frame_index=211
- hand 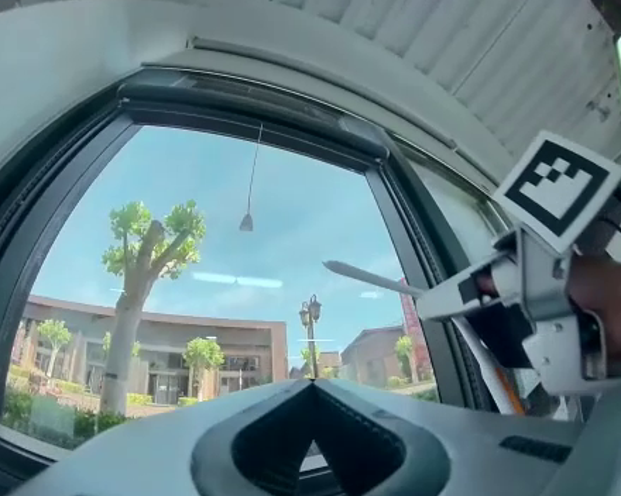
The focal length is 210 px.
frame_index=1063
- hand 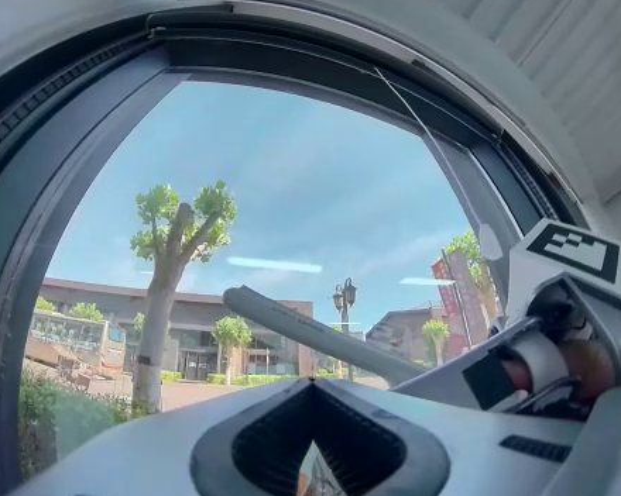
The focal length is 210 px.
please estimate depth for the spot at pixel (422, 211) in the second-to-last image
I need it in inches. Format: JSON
{"estimate_in": 21.3}
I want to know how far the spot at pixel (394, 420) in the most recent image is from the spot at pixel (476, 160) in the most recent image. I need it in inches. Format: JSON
{"estimate_in": 27.5}
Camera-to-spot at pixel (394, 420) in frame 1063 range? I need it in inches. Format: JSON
{"estimate_in": 2.1}
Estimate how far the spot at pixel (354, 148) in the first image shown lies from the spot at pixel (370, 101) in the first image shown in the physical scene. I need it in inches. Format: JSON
{"estimate_in": 30.1}
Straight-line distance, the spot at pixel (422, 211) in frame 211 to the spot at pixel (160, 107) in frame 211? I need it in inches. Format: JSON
{"estimate_in": 29.6}
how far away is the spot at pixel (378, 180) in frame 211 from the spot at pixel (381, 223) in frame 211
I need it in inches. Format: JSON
{"estimate_in": 6.0}
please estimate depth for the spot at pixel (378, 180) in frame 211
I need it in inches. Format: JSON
{"estimate_in": 26.4}
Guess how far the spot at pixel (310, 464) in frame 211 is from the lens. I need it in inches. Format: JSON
{"estimate_in": 6.9}
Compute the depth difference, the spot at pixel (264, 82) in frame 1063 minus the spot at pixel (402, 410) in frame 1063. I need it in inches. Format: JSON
{"estimate_in": 13.2}
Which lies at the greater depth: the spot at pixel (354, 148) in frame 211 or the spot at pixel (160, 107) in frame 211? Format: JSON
{"estimate": "spot at pixel (354, 148) in frame 211"}
